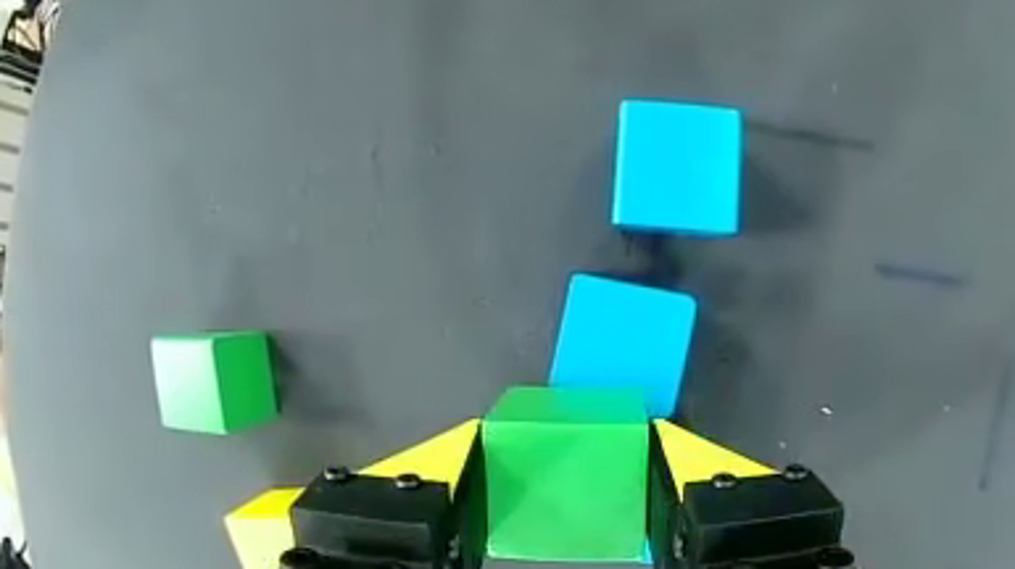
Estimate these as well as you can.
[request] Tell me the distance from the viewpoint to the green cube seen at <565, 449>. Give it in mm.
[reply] ~93 millimetres
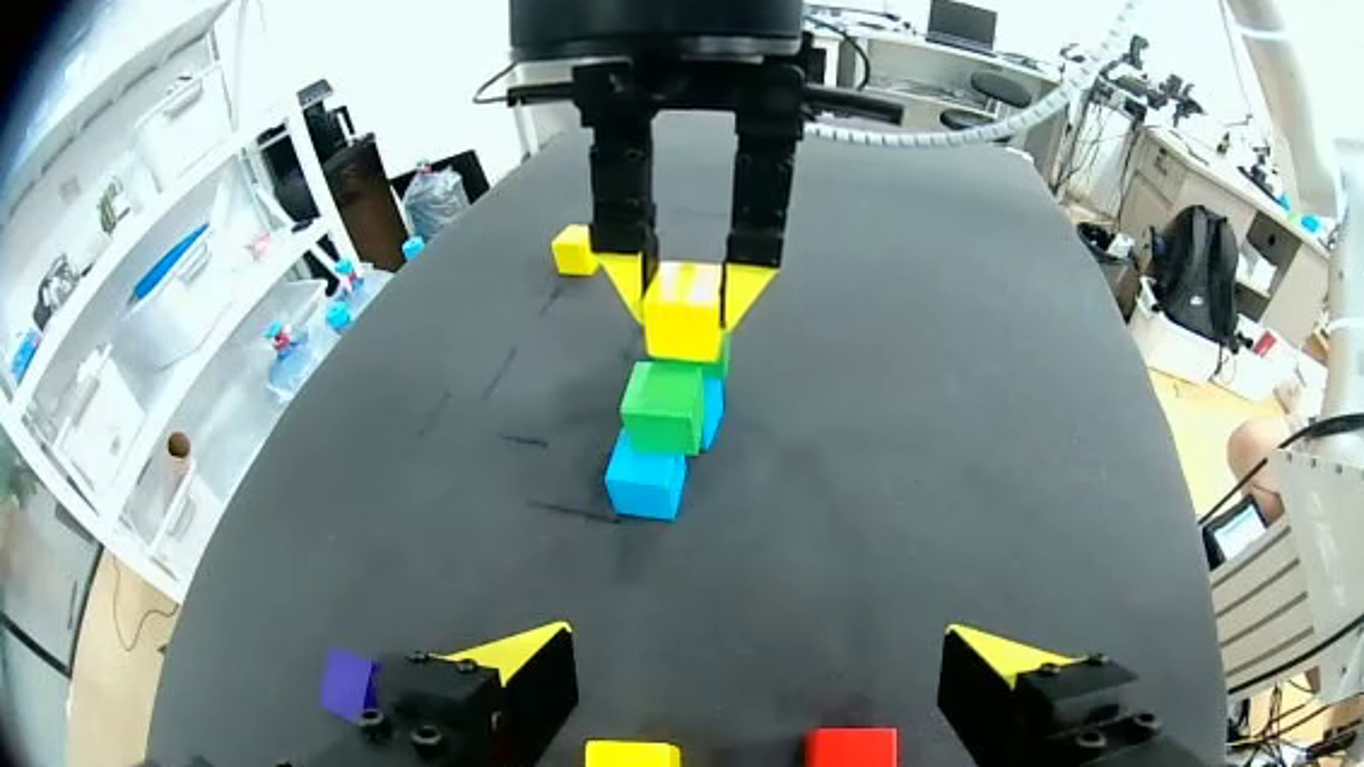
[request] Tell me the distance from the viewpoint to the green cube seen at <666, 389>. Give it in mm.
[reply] ~211 millimetres
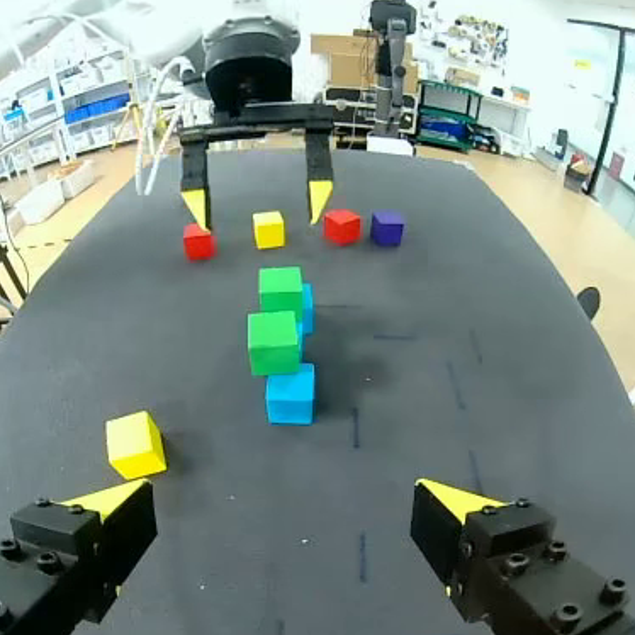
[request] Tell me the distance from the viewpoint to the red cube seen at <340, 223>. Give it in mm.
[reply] ~368 millimetres
